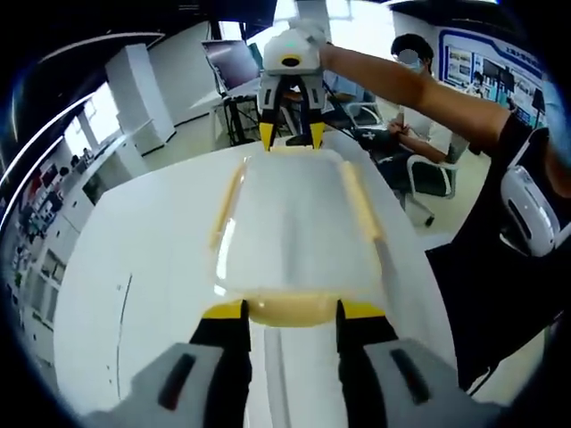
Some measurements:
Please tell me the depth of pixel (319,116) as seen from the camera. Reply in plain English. 24.1 cm or so.
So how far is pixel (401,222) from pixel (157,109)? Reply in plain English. Estimated: 441.1 cm.
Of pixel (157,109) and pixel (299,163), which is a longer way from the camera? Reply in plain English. That's pixel (157,109).
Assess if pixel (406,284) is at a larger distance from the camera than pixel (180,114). Nope
